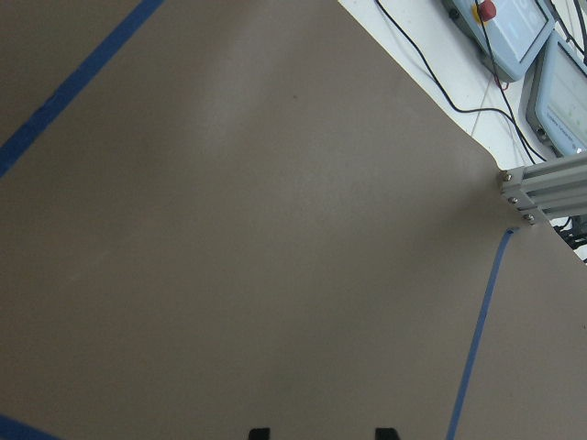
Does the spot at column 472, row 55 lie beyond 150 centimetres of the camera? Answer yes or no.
no
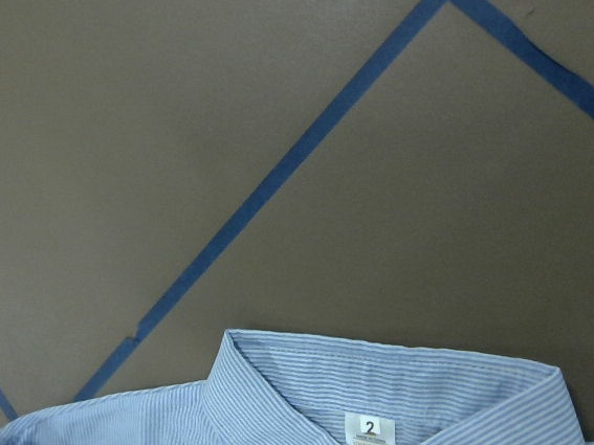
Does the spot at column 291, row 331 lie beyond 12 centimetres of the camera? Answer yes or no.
yes
